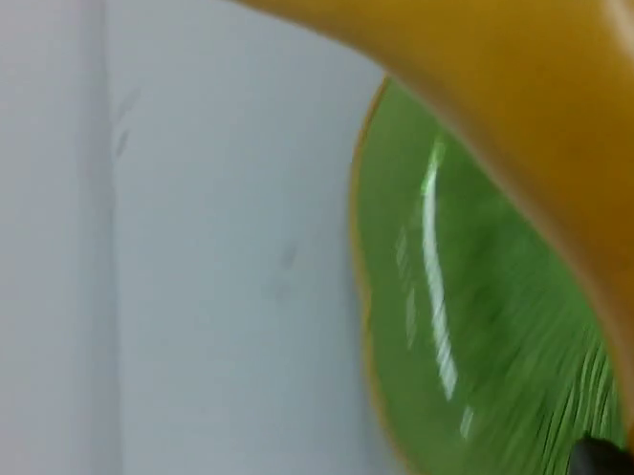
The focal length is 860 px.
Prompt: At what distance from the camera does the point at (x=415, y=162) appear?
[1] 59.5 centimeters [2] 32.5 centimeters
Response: [2]

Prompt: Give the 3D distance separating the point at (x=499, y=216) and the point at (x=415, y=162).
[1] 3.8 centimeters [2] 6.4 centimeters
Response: [1]

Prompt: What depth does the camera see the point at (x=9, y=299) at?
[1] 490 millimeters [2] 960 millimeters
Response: [1]

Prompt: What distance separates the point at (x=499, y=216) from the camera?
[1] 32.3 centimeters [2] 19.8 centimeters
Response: [1]

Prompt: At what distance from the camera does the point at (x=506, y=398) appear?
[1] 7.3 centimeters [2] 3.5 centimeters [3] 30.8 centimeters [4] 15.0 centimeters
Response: [3]

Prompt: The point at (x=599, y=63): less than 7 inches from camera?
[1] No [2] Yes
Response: [2]

